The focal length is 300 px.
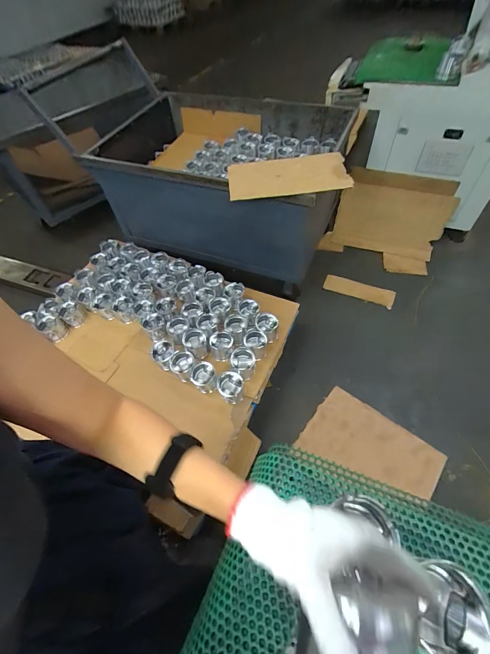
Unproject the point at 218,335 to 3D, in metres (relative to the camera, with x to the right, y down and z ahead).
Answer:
(-0.107, 0.035, 1.218)

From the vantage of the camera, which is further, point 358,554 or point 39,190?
point 39,190

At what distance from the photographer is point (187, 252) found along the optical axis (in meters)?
1.690

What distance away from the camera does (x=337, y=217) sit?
1.962 metres

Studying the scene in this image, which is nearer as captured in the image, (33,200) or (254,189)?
(254,189)

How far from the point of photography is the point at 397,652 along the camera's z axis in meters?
0.216

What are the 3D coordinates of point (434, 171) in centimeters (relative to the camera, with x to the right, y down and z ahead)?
(107.6, -88.1, 172.0)

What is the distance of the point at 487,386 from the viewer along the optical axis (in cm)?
146.5

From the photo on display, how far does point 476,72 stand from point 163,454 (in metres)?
2.036

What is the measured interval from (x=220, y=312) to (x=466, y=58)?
5.588 ft

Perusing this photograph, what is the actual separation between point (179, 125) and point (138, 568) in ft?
6.908

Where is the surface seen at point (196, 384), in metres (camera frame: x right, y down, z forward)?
(-0.179, 0.210, 1.112)

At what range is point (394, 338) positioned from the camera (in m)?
1.660

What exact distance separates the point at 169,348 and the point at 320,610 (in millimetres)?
1058

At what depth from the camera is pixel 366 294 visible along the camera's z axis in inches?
67.44

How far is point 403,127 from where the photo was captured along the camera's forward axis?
159.5cm

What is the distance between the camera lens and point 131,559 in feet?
1.563

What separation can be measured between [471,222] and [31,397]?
2.296m

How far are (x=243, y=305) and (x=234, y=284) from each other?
11.8 cm

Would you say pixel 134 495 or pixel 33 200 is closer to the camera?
pixel 134 495

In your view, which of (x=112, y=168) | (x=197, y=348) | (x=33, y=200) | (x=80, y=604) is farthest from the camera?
(x=33, y=200)

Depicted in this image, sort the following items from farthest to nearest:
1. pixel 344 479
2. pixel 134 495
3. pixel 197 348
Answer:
pixel 197 348 > pixel 134 495 > pixel 344 479

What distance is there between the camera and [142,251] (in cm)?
153.8
